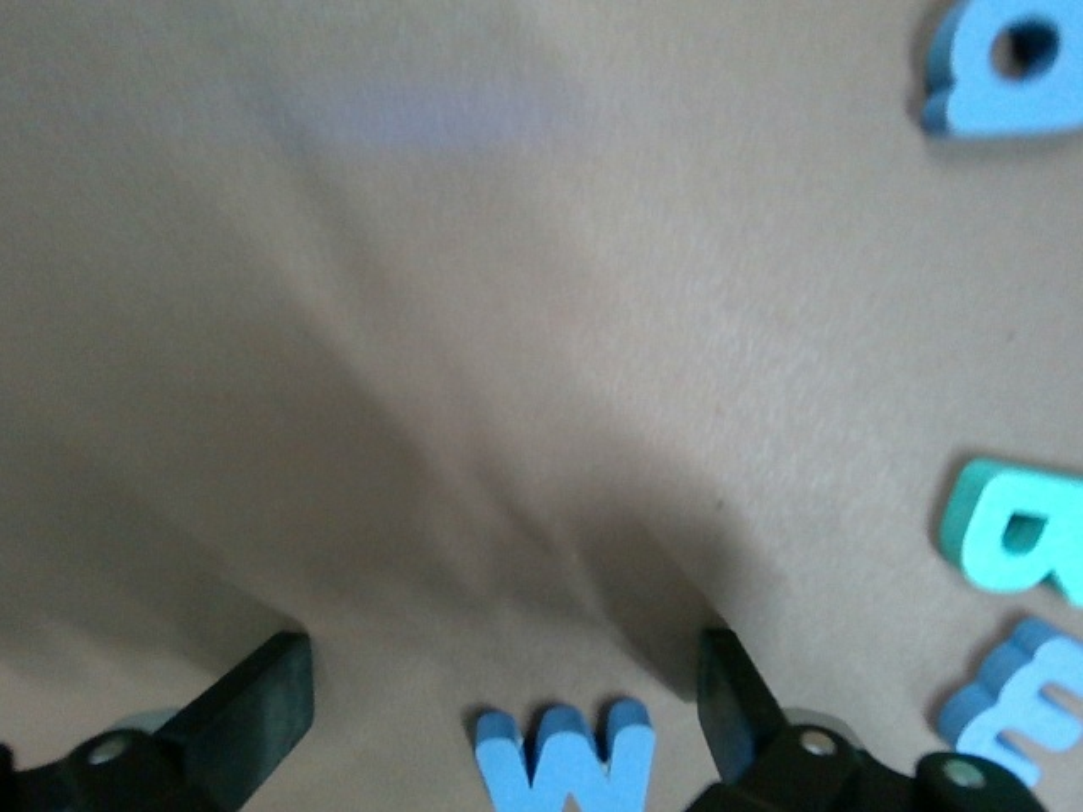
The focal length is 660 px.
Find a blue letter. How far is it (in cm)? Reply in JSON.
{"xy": [566, 762], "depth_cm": 13.9}
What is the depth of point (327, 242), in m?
0.116
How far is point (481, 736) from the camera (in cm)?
14.0
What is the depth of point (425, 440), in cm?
12.6
